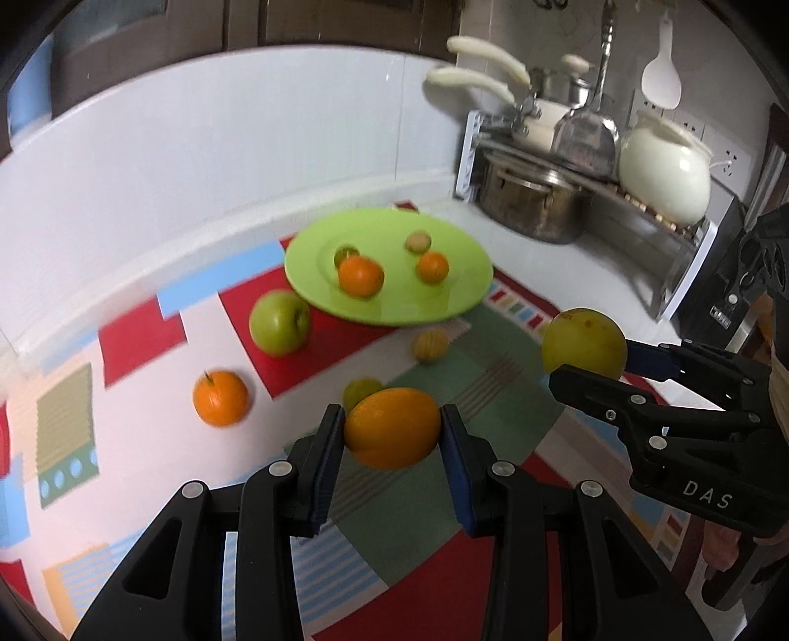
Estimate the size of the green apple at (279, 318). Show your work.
True span ≈ 5.0 cm
Endpoints: (276, 289), (283, 356)
Apparent span = sqrt((283 - 276)^2 + (356 - 289)^2) = 67 px
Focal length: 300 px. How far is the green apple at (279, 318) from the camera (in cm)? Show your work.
Depth = focal length * true span / apparent span = 300 * 5.0 / 67 = 22.4 cm
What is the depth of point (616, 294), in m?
0.342
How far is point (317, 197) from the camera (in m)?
0.348
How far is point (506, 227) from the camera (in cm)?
43.4
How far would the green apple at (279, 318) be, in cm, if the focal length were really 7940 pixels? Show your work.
Depth = focal length * true span / apparent span = 7940 * 5.0 / 67 = 592.5 cm
